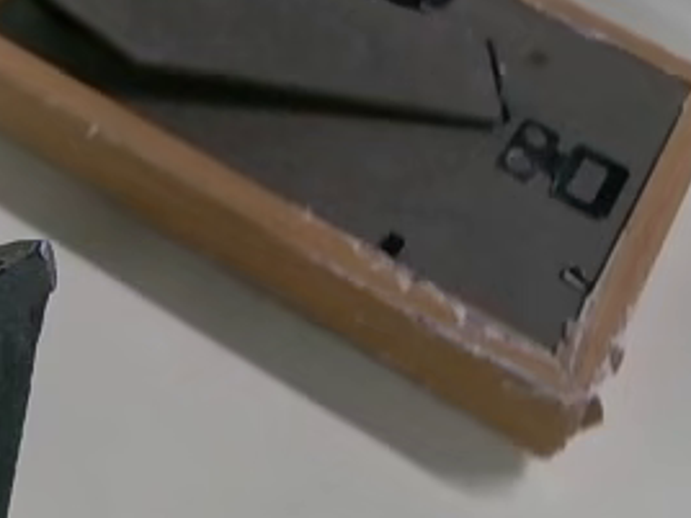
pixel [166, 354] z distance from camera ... 202mm
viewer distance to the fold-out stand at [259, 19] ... 230mm
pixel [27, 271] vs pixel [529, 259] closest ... pixel [27, 271]
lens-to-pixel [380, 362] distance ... 208mm
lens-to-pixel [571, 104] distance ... 242mm
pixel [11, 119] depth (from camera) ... 213mm
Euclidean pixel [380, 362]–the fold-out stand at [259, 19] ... 83mm
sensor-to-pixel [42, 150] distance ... 216mm
